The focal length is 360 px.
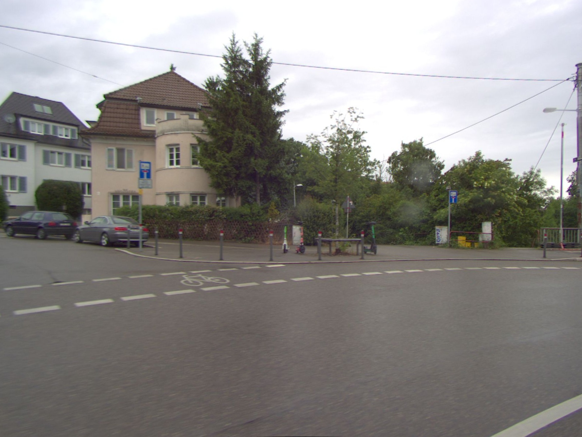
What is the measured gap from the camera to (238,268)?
8.94m

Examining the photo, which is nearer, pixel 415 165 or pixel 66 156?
pixel 415 165

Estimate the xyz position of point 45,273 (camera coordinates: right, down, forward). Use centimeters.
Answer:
(-540, 116, 805)

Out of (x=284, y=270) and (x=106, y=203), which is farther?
(x=106, y=203)

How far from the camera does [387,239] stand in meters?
26.1

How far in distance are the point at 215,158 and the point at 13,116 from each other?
87.3 ft

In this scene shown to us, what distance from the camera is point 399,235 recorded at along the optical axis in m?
24.7

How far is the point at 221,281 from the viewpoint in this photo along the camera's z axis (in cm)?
754

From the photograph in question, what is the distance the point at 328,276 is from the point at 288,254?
423 cm

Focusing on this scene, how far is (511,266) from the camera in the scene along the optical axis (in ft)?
33.9

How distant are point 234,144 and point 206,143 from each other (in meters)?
1.93

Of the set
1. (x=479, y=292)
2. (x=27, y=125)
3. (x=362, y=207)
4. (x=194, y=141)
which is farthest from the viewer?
(x=27, y=125)

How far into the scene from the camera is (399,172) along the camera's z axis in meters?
34.2

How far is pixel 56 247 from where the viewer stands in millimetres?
13269

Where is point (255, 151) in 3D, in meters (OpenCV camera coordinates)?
(-2.29, -4.17, 23.29)

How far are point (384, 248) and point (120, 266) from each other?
10903mm

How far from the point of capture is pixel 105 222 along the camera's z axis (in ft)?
52.8

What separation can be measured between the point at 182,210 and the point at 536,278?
17.8 metres

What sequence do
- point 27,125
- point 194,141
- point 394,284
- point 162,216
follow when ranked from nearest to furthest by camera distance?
point 394,284 < point 162,216 < point 194,141 < point 27,125

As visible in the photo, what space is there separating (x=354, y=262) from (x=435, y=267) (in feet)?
7.42

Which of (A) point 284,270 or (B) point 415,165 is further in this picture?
(B) point 415,165

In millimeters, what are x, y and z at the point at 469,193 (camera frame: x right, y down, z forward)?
(10035, -1375, 19870)

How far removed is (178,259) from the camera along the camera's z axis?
10762 mm
